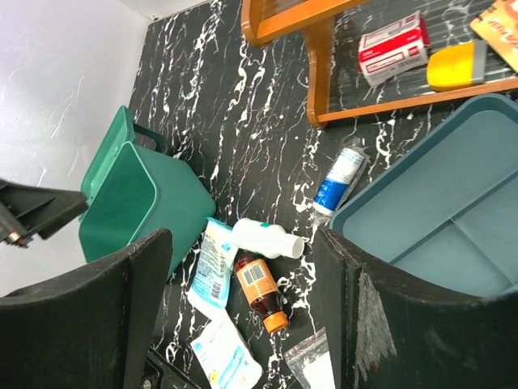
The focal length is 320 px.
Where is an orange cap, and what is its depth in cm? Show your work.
Position in the image: (276, 322)
Edges: (265, 327), (285, 317)
Size in the image = sqrt((285 - 265)^2 + (327 - 317)^2) = 22 px
Actual size ≈ 2.8 cm
Distance from the camera = focal length * actual size / size in the image = 320 * 2.8 / 22 = 40.7 cm
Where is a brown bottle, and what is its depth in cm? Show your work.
Position in the image: (257, 283)
Edges: (245, 254), (278, 329)
Size in the image = sqrt((278 - 245)^2 + (329 - 254)^2) = 82 px
Actual size ≈ 10.4 cm
Distance from the camera = focal length * actual size / size in the image = 320 * 10.4 / 82 = 40.6 cm
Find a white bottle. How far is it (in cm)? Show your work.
Position in the image: (267, 239)
Edges: (264, 256), (271, 224)
Size in the image = sqrt((271 - 264)^2 + (256 - 224)^2) = 33 px
Actual size ≈ 4.3 cm
Distance from the camera = focal length * actual size / size in the image = 320 * 4.3 / 33 = 41.7 cm
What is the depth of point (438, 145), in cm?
33.8
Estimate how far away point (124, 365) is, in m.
0.093
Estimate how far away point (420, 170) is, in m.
0.346
